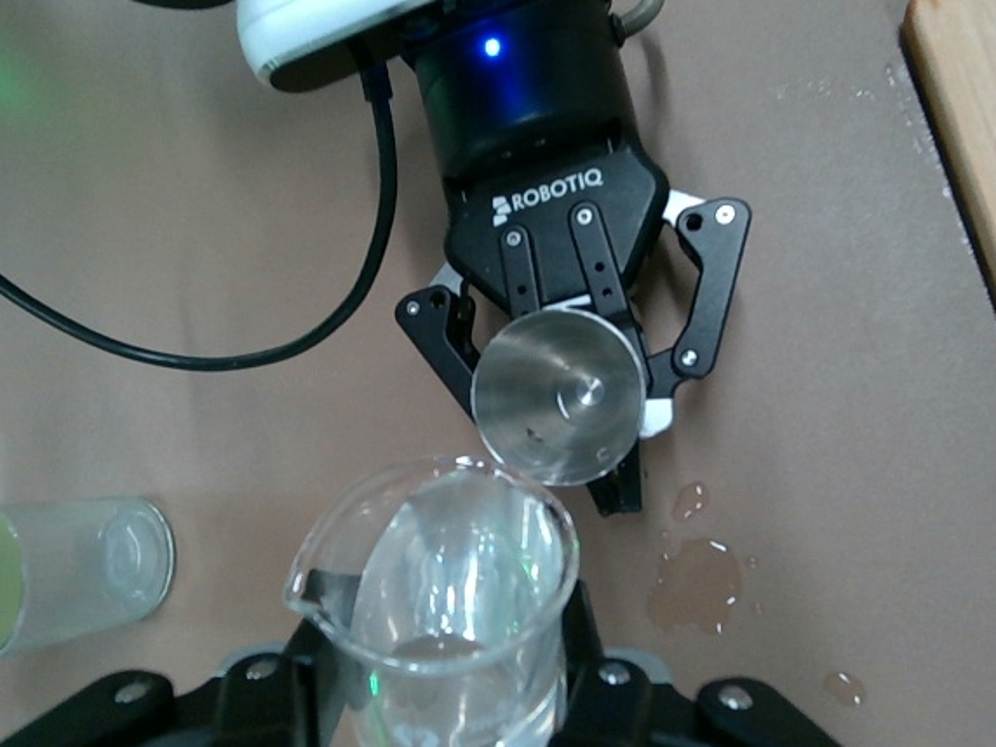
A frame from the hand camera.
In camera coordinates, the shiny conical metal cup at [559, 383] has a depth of 18.5 cm.
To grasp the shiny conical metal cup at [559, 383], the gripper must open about 4.5 cm.
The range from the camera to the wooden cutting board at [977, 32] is 23.6 cm.
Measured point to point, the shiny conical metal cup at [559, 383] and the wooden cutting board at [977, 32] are 20.3 cm apart.
